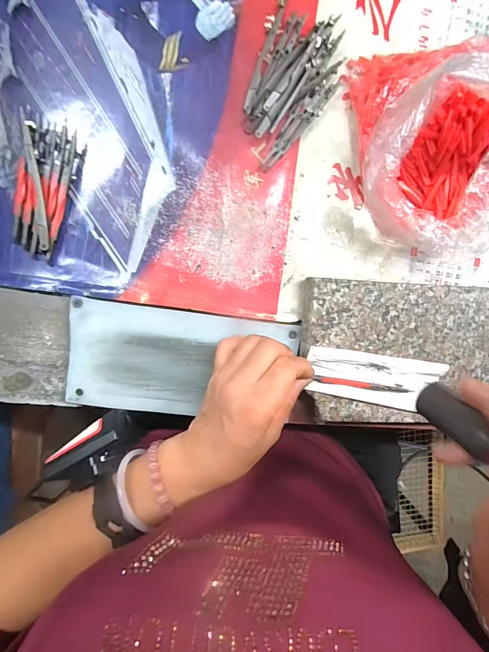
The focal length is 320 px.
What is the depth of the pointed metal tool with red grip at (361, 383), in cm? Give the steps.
Edge pixels: (312, 378), (411, 391)
True size ≈ 9.0 cm
Apparent size = √((411 - 312)² + (391 - 378)²) = 100 px
Depth = focal length · true size / apparent size = 320 · 9.0 / 100 = 28.8 cm
